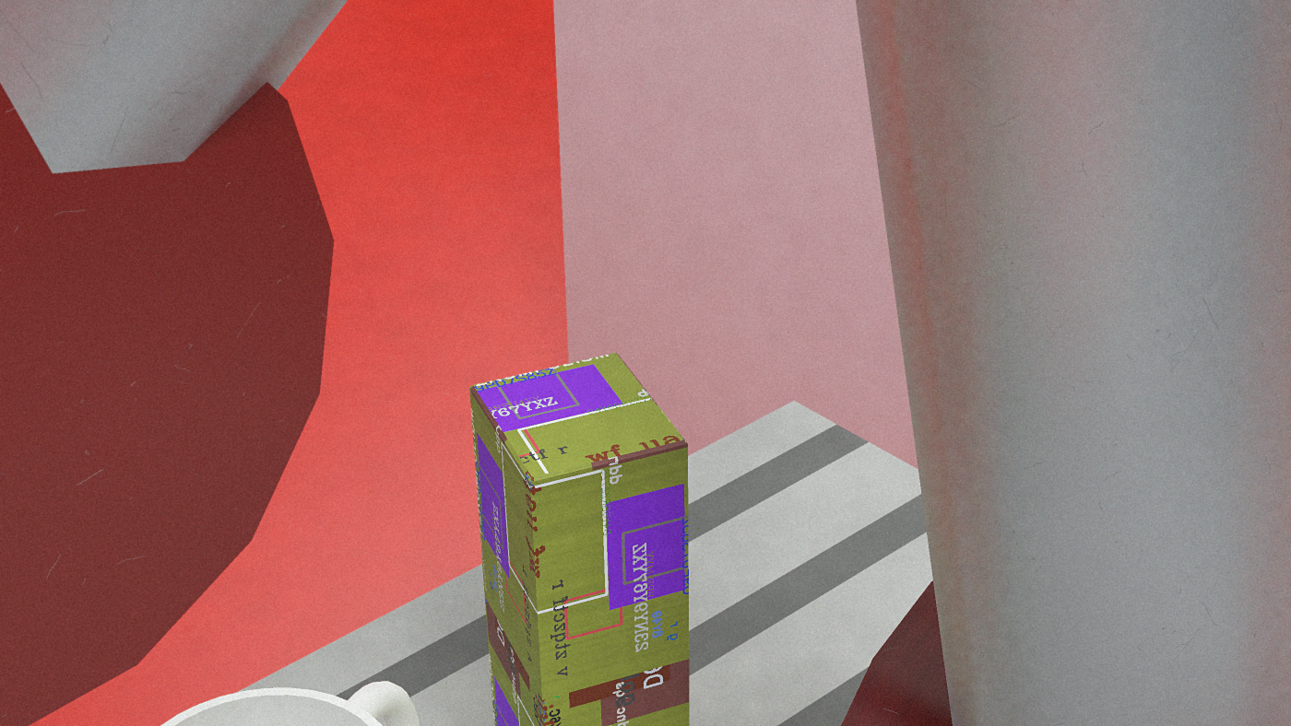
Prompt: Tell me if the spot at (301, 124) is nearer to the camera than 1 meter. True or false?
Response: False

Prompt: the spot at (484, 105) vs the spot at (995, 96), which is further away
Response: The spot at (484, 105)

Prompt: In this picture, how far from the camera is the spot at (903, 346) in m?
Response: 0.34 meters

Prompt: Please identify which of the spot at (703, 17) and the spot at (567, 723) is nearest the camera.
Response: The spot at (567, 723)

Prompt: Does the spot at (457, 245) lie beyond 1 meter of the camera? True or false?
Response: True

